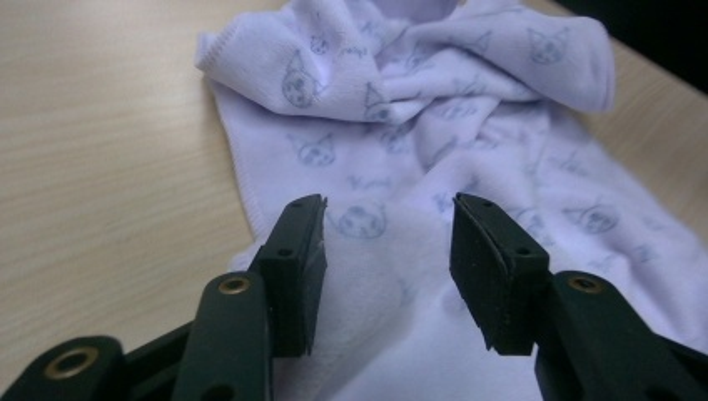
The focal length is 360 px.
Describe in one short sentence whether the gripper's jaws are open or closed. The gripper's jaws are open, with a gap between them.
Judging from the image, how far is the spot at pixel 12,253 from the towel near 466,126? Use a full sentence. In the real scene, the spot at pixel 12,253 and the towel near 466,126 are separated by 23.2 centimeters, point to point.
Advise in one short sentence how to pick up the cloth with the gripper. Pinch a raised fold of the cloth between the jaws and lift it gently.
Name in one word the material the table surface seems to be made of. Wood
